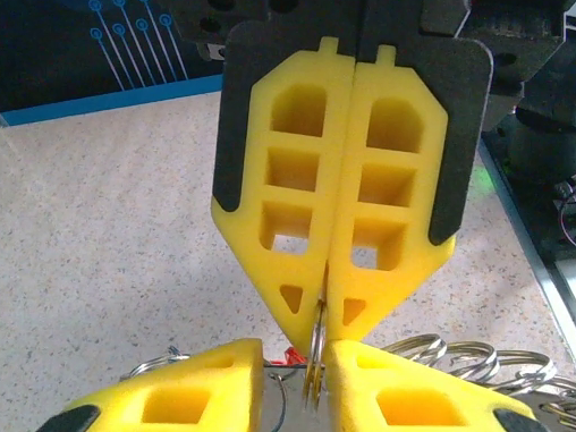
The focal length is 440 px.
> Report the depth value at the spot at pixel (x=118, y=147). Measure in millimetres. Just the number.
577
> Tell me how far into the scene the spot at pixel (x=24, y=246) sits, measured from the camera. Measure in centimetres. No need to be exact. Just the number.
48
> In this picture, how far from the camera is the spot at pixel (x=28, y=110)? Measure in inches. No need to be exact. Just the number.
29
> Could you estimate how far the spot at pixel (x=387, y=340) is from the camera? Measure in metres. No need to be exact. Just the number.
0.33
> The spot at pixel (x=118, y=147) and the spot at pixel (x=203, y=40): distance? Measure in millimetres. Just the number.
496
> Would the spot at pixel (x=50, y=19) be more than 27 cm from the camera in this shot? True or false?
True.
